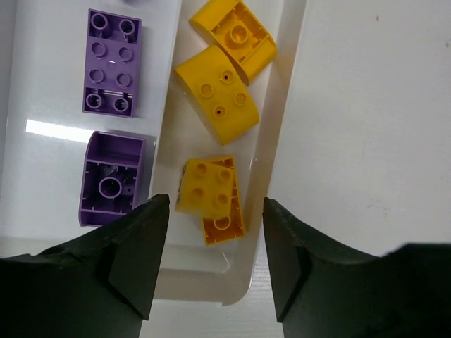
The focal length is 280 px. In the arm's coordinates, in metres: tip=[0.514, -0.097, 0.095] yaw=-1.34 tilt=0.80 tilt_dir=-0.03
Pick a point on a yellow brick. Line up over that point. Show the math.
Yellow brick: pixel (206, 186)
Where the gripper would land: (198, 186)
Gap right in the picture ~ 0.005 m
Gap up in the picture ~ 0.000 m
Picture right, in the arm's axes = (cos(yaw), sin(yaw)) = (cos(-1.34), sin(-1.34)) = (0.229, -0.973)
Picture up, in the arm's axes = (-sin(yaw), cos(yaw)) = (0.973, 0.229)
Move = gap right * picture right + gap up * picture up = 0.005 * (0.229, -0.973) + 0.000 * (0.973, 0.229) = (0.001, -0.005) m
Goal = tip + move = (0.514, -0.097) + (0.001, -0.005) = (0.515, -0.102) m
Distance to move = sqrt(0.001**2 + (-0.005)**2) = 0.005 m
Lined up to begin with (within 0.02 m)? 0.005 < 0.02, so yes
